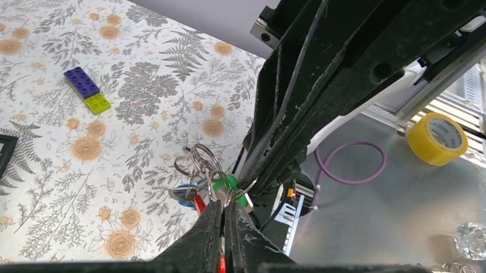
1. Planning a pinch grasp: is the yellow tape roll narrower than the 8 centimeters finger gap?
no
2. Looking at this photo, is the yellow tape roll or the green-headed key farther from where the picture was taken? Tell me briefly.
The yellow tape roll, I'd say.
